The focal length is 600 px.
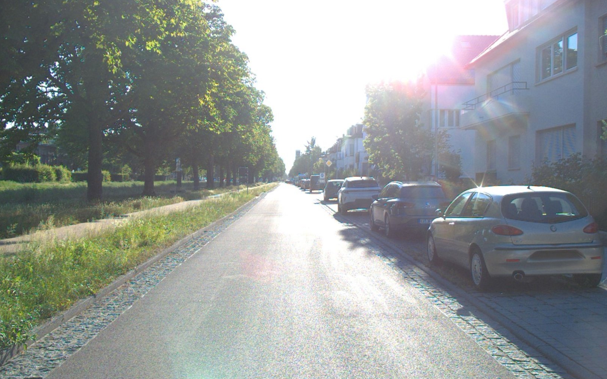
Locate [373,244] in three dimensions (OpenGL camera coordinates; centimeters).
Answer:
(164, -123, -1416)

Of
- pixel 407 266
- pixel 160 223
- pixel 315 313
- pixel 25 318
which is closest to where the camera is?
pixel 25 318

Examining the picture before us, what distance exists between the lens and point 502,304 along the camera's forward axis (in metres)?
7.50

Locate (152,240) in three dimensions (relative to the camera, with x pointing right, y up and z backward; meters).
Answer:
(-3.24, -1.03, -12.87)

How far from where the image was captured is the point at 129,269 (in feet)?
30.9

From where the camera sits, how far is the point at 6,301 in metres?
5.69

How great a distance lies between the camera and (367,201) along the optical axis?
1039 inches

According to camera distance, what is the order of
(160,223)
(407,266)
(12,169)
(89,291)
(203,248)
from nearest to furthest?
(89,291) < (407,266) < (203,248) < (160,223) < (12,169)

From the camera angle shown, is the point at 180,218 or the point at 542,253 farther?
the point at 180,218

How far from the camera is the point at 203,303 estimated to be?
727cm

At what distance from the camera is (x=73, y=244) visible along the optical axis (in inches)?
392

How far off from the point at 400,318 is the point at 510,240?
2.22 metres

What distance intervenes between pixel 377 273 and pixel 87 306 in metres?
4.51

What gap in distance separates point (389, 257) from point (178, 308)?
5.87 m

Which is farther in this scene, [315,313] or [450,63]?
[450,63]

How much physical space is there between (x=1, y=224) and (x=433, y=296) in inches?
444

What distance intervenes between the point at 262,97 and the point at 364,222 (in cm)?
4475

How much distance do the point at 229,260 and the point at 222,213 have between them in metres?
13.3

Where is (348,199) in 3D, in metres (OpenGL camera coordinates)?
(1.99, -0.41, -26.53)

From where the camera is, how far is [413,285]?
28.8 ft

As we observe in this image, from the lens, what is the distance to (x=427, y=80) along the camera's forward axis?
4161 centimetres

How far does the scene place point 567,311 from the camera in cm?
697
